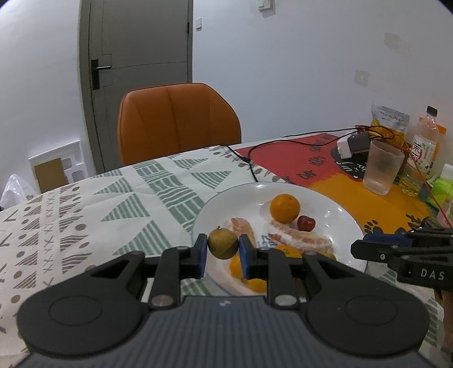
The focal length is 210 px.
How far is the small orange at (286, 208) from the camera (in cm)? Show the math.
Real span ≈ 4.1 cm
Edge pixels: (270, 202), (298, 213)
Span in the image = √((298 − 270)² + (213 − 202)²) = 30 px
Distance = focal length × real span / span in the image = 210 × 4.1 / 30 = 28.7 cm
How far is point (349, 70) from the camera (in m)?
0.595
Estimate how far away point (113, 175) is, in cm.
40.2
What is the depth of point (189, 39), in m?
1.382
